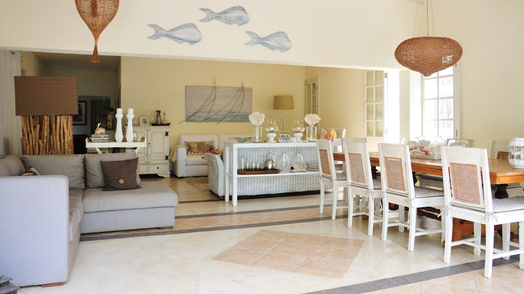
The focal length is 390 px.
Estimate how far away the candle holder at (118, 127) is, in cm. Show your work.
Edges: (119, 109), (118, 142)
True span: about 43.7 cm
Apparent span = sqrt((119 - 118)^2 + (142 - 109)^2) = 33 px
Distance from the camera = focal length * true span / apparent span = 390 * 43.7 / 33 = 516.5 cm
